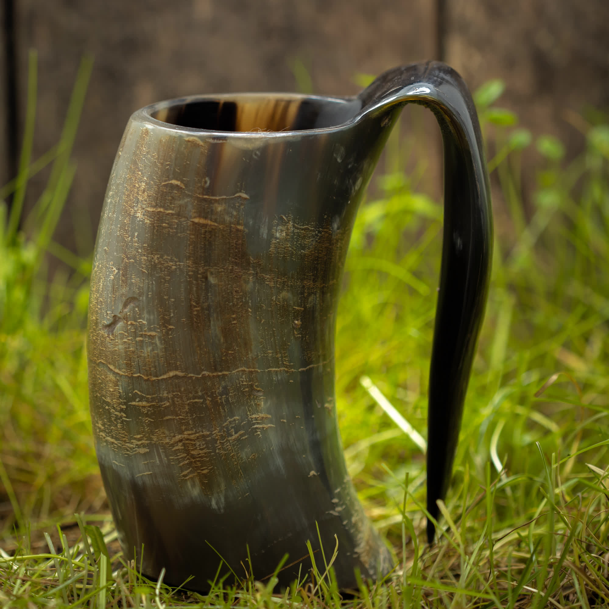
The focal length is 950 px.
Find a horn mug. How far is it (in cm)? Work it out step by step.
Location: (259, 321)
Edge pixels: (190, 584), (321, 98)
Span in the image = √((321 − 190)² + (584 − 98)²) = 503 px
True span ≈ 15.4 cm
Depth = focal length × true span / span in the image = 950 × 15.4 / 503 = 29.1 cm
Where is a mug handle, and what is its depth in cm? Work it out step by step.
Location: (456, 251)
Edge pixels: (431, 540), (438, 61)
Span in the image = √((438 − 431)² + (540 − 61)²) = 479 px
True span ≈ 15.0 cm
Depth = focal length × true span / span in the image = 950 × 15.0 / 479 = 29.7 cm
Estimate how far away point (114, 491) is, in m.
0.303
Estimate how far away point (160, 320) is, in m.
0.282
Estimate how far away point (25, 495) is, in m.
0.422
